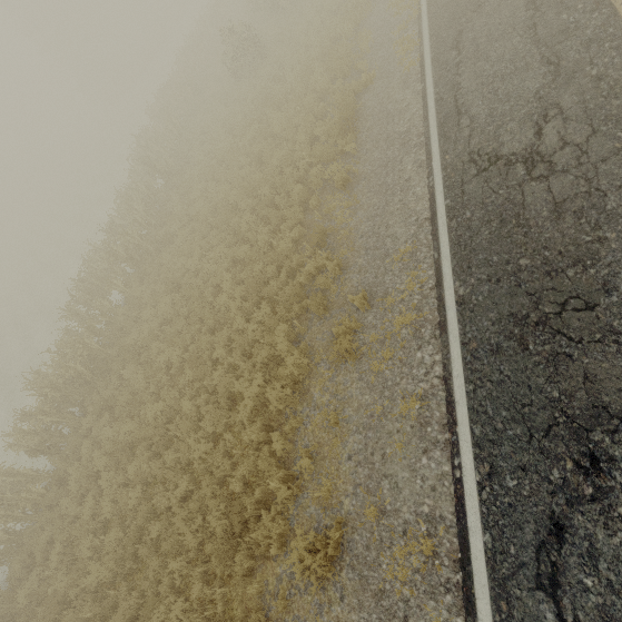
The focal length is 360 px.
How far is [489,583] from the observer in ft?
14.5

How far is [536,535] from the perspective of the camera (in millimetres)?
4348

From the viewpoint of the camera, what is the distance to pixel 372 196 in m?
9.10

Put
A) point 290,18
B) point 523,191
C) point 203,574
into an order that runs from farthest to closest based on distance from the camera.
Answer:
point 290,18, point 203,574, point 523,191

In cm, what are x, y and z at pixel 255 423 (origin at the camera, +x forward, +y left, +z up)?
(764, 121, -242)

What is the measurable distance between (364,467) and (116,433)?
8.44 meters

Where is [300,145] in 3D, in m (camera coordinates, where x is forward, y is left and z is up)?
(12.03, 0.36, 5.60)

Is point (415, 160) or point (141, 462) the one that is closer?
point (415, 160)

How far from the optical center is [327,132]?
11.4 meters

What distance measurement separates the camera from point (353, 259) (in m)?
8.48

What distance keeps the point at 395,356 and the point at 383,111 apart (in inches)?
302

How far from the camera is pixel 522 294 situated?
18.7 feet

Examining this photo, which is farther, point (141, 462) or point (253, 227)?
point (253, 227)

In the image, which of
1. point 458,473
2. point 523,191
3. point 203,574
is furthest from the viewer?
point 203,574

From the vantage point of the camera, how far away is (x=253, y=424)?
300 inches

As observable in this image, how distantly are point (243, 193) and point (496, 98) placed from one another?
7.97m

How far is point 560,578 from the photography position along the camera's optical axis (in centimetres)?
408

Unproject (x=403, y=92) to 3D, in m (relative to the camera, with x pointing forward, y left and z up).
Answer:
(10.32, -2.63, 6.26)

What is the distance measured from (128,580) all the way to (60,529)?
3490mm

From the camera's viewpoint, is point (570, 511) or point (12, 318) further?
point (12, 318)

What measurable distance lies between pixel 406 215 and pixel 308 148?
527 cm
